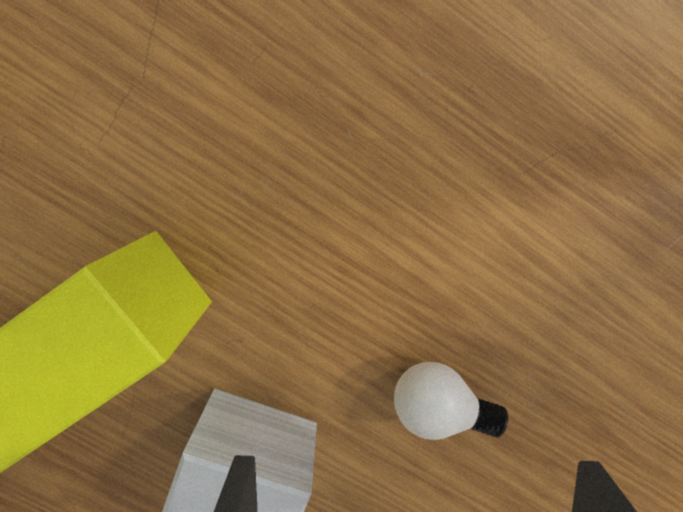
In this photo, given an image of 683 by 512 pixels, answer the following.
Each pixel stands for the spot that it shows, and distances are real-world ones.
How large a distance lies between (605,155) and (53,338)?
185 mm

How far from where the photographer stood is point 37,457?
199 millimetres

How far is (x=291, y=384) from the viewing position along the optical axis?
0.629ft

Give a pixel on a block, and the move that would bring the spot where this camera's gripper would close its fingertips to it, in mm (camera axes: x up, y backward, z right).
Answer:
(92,340), offset (37, -9, -85)

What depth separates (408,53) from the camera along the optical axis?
163 mm

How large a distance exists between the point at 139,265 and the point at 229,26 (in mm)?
84

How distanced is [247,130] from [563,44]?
11.1 centimetres

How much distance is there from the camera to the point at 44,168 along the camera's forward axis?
171mm

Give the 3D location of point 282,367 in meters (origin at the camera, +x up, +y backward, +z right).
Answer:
(-0.044, -0.190, -0.023)

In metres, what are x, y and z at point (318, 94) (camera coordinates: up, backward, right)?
(0.055, -0.166, -0.008)

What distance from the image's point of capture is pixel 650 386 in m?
0.193

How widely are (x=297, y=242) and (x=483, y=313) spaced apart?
76mm

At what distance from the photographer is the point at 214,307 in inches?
7.25

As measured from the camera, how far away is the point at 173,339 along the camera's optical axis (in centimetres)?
14.3

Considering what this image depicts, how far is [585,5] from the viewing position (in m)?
0.160

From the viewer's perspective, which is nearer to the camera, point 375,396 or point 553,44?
point 553,44

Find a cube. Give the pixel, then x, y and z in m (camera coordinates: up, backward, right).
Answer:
[246,434], at (-0.063, -0.171, -0.034)

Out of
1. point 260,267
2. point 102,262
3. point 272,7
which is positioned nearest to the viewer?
point 102,262

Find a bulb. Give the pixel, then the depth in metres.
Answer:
[444,404], 0.165 metres
